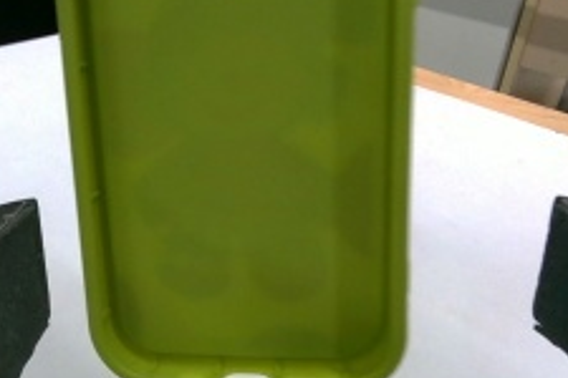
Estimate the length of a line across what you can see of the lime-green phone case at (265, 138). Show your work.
Real size ≈ 7.7 cm
Opposite edges: (71, 138), (407, 138)
Apparent size = 407 − 71 = 336 px
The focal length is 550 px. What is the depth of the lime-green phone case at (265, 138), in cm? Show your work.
Distance = focal length × real size / apparent size = 550 × 7.7 / 336 = 12.6 cm
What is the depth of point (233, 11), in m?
0.122
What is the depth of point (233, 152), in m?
0.130
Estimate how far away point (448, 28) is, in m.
1.454
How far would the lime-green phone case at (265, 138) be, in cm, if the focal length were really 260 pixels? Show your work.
Distance = focal length × real size / apparent size = 260 × 7.7 / 336 = 6.0 cm
